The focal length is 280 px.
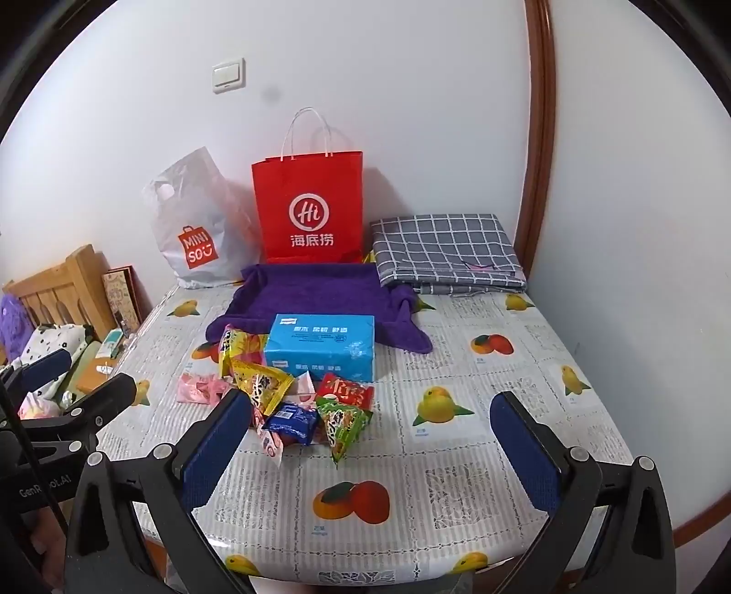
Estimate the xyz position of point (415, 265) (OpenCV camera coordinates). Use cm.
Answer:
(9.0, -9.3, 57.2)

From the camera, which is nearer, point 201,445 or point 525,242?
point 201,445

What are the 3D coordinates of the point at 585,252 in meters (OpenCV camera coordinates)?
(0.502, -0.136, 0.511)

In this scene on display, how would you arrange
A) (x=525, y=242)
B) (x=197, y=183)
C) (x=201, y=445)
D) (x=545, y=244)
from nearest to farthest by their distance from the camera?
(x=201, y=445) → (x=197, y=183) → (x=545, y=244) → (x=525, y=242)

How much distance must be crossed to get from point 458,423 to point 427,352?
138 millimetres

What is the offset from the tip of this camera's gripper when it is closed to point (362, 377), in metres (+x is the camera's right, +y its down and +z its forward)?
(-0.014, 0.057, 0.262)

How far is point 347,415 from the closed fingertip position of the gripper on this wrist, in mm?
172

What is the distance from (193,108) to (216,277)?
46.6cm

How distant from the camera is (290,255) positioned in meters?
0.613

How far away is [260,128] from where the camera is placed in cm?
54.1

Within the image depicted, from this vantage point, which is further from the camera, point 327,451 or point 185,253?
point 185,253

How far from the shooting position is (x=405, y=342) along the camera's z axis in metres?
0.450

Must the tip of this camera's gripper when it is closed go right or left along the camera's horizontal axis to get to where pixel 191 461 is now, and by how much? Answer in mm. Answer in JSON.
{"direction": "left", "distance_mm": 54}

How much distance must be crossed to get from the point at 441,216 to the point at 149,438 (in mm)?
769

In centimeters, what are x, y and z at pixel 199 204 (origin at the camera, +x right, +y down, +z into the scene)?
(-35.3, -21.8, 46.9)

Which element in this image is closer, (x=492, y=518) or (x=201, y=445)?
(x=201, y=445)

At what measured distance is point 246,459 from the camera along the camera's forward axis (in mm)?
285

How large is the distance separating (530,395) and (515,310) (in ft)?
0.755

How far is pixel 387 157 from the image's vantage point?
61.4 cm

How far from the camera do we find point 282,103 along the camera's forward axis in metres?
0.510

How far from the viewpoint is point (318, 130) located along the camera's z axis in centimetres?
56.3

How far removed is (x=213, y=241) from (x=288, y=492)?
1.706 feet

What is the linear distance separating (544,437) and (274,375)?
0.326 meters

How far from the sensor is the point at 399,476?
0.281m

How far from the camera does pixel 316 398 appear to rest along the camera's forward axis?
0.342 meters

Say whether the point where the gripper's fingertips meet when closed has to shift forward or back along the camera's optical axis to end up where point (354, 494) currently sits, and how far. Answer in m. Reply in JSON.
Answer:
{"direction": "forward", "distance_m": 0.133}

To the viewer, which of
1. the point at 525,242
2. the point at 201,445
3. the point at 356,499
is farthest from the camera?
the point at 525,242
